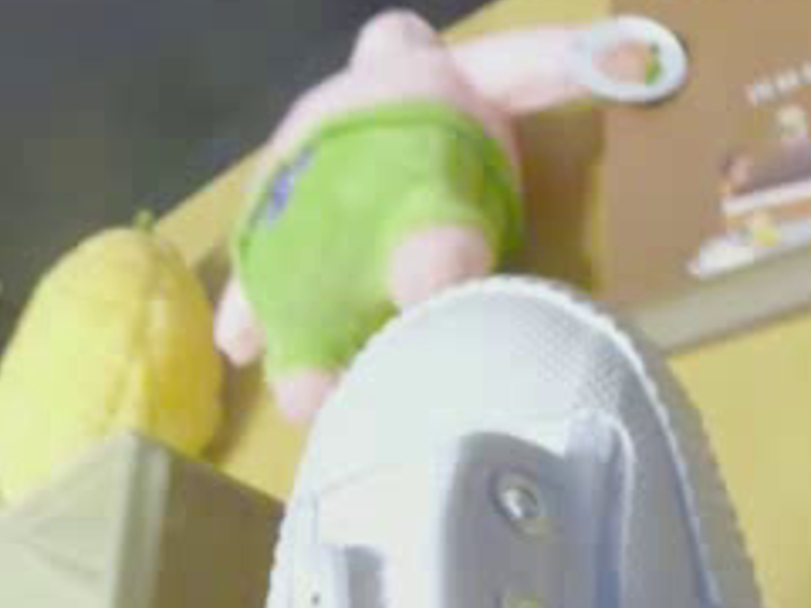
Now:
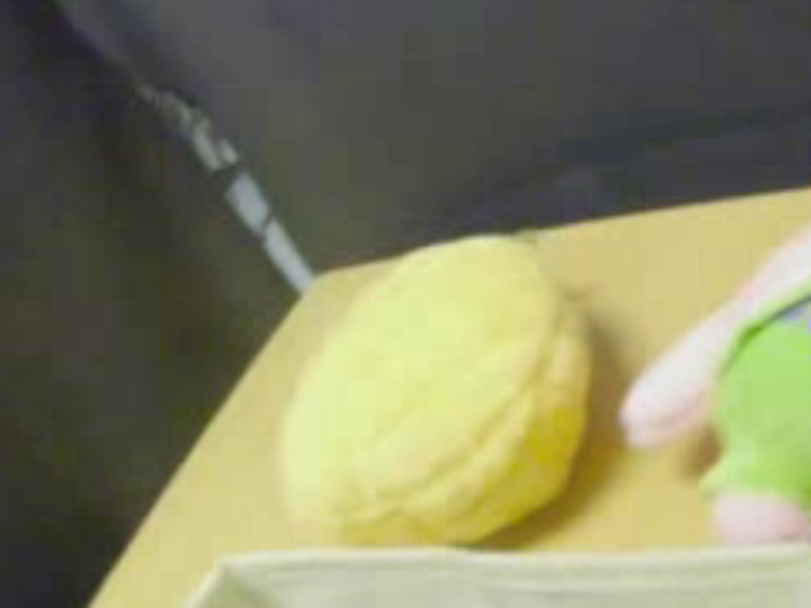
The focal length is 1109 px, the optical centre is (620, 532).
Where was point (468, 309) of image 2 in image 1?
[77, 304]
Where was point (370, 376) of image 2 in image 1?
[19, 391]
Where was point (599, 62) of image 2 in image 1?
[168, 40]
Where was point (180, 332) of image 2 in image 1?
out of view
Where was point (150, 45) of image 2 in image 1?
out of view
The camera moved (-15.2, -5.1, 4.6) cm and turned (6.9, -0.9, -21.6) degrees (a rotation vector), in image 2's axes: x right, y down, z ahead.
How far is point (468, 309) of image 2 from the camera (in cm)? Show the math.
Same point in image 1: (77, 304)
Lens distortion: too large to triangulate
Depth ≈ 51.7 cm
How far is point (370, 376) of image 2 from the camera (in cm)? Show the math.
Same point in image 1: (19, 391)
Lens distortion: too large to triangulate
Depth ≈ 50.9 cm
